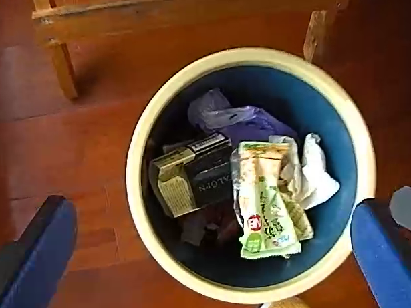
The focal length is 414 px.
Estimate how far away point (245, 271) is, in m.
0.452
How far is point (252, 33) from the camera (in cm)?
70.5
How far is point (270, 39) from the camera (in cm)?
70.8
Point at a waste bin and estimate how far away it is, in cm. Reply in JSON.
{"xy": [250, 293], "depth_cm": 37.0}
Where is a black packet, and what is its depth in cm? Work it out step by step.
Location: (206, 179)
Endpoints: (182, 144), (206, 206)
Apparent span = √((206 - 182)² + (206 - 144)²) = 66 px
Actual span ≈ 8.1 cm
Distance from the camera = focal length × actual span / apparent span = 414 × 8.1 / 66 = 50.8 cm
